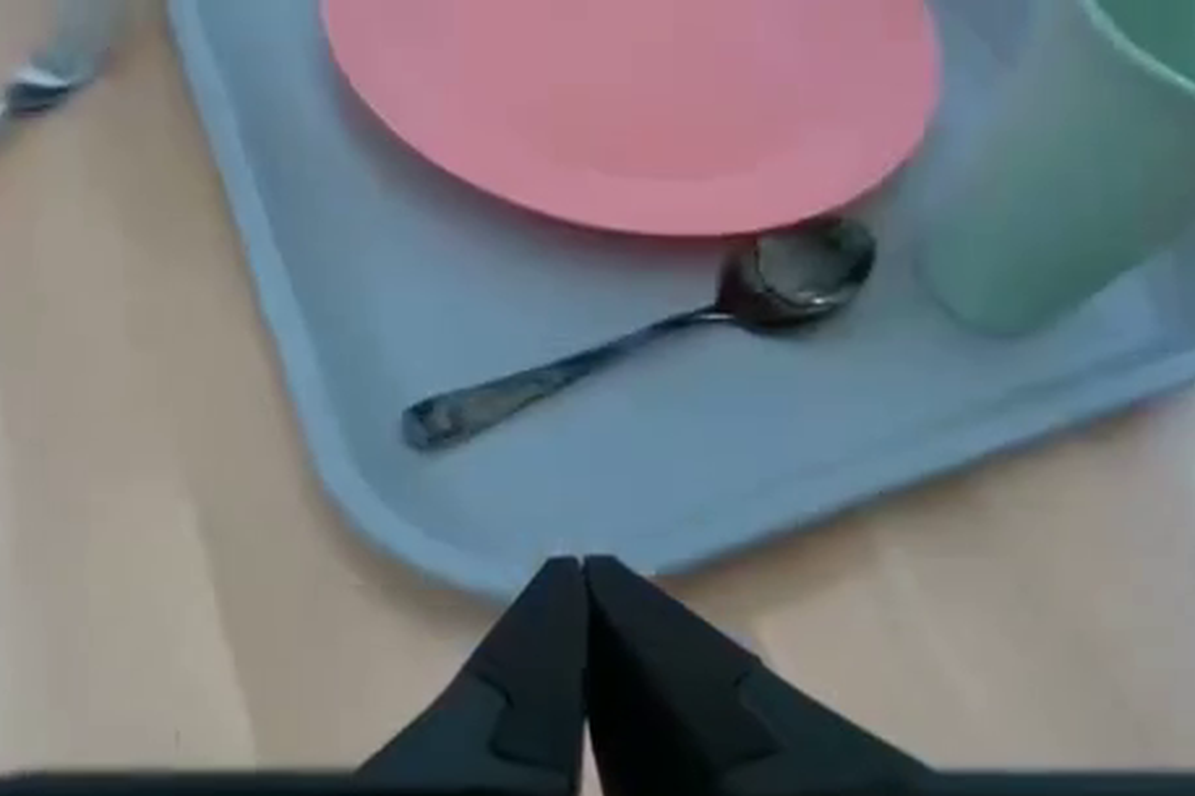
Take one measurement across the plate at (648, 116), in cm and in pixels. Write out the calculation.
Physical span ≈ 21.3 cm
Opposite edges: (379, 117), (930, 117)
Span in the image = 930 - 379 = 551 px
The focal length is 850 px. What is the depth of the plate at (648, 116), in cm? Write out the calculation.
Depth = focal length × physical span / span in the image = 850 × 21.3 / 551 = 32.9 cm
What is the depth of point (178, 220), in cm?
29.8
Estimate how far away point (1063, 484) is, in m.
0.279
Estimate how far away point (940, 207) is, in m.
0.332
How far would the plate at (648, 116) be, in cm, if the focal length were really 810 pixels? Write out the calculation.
Depth = focal length × physical span / span in the image = 810 × 21.3 / 551 = 31.3 cm
